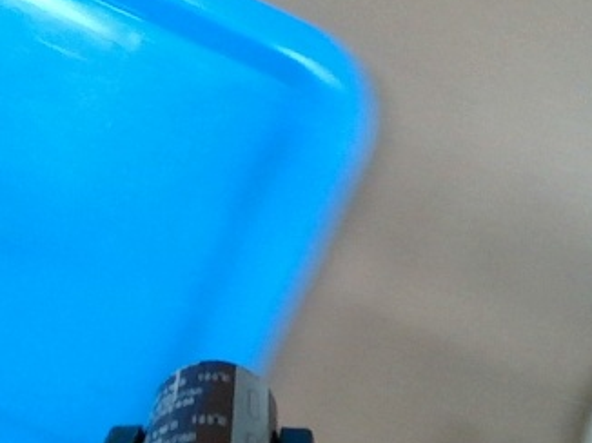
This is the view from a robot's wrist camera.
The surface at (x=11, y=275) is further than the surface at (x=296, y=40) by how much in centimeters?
4.6 centimetres.
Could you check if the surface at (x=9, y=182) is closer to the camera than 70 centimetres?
Yep.
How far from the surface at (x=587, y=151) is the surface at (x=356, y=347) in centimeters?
13.1 centimetres.
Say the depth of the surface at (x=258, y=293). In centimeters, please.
29.9 centimetres.
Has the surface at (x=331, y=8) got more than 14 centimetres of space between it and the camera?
Yep.
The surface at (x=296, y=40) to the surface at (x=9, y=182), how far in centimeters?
13.9 centimetres.
